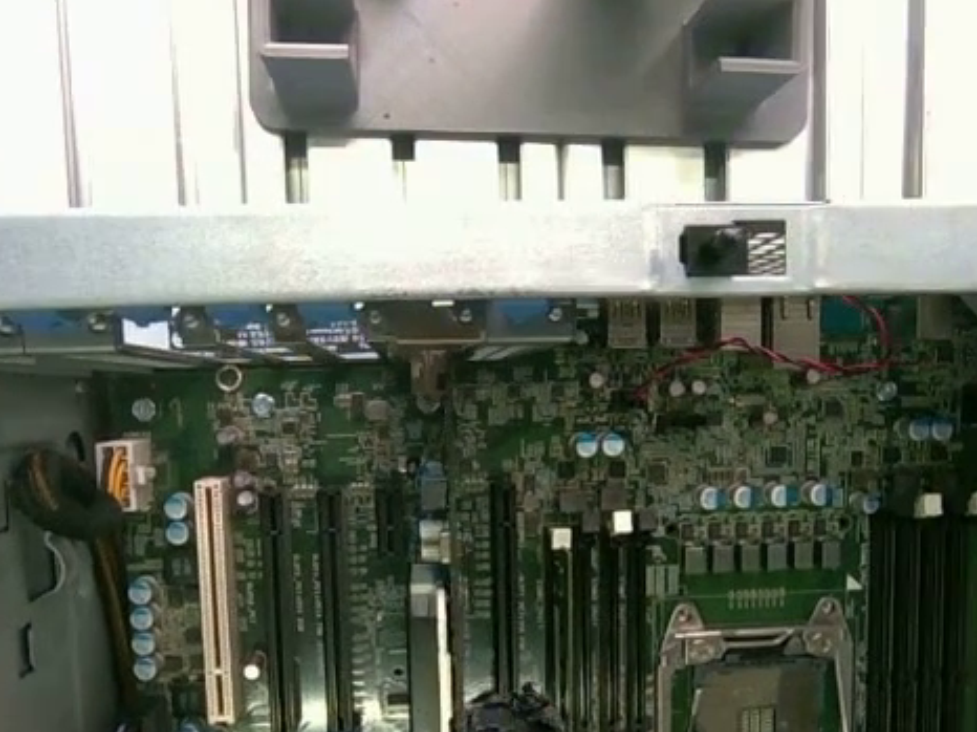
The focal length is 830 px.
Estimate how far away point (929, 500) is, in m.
0.293
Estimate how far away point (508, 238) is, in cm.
14.5
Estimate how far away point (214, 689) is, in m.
0.286
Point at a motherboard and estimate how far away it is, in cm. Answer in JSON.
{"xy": [602, 535], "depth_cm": 30.0}
